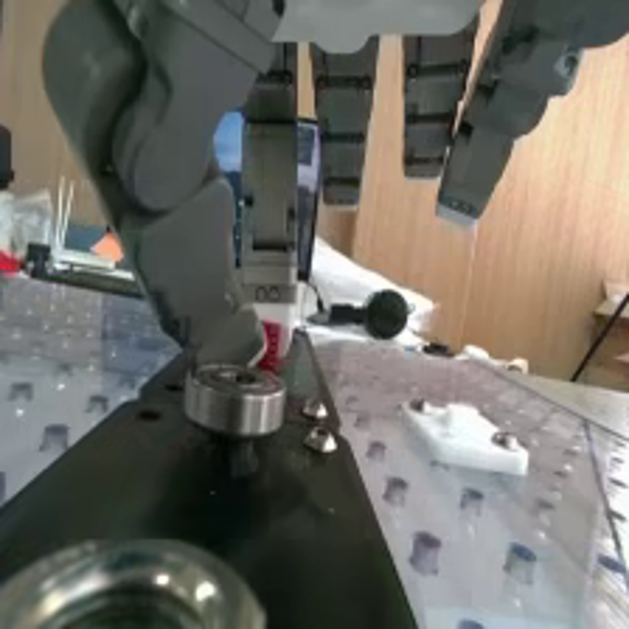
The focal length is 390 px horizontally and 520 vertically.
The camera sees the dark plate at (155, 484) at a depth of 7.9 centimeters.
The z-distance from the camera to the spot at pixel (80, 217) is 262.9 centimeters.
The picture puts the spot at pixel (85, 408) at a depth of 12.5 centimeters.
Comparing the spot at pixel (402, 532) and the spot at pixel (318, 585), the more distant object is the spot at pixel (402, 532).
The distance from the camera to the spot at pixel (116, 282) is 87.0 centimeters.
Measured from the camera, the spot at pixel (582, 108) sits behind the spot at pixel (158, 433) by 268.4 centimeters.
